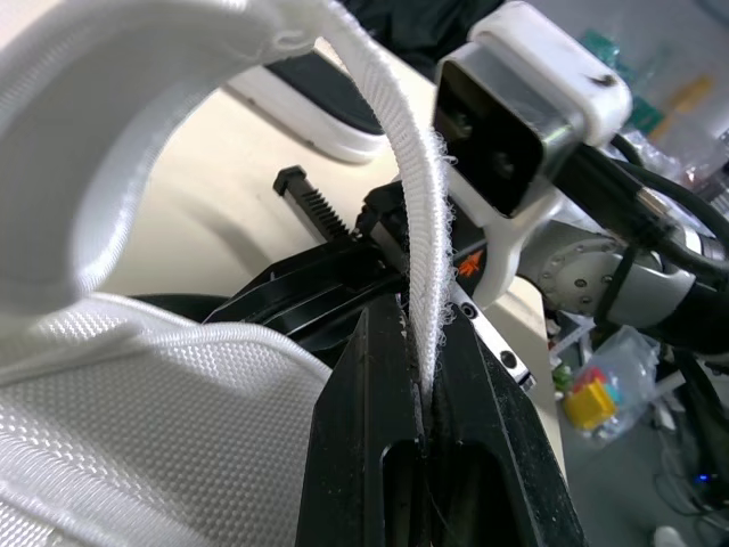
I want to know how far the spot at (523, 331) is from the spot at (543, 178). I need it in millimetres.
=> It's about 198 millimetres.
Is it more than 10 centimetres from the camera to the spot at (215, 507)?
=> No.
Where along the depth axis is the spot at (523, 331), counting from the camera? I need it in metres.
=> Close to 0.301 metres.
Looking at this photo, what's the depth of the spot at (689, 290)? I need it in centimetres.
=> 21.9 centimetres from the camera.
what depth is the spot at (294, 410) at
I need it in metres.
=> It's roughly 0.098 metres from the lens.
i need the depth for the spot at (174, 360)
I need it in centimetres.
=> Close to 9.6 centimetres.
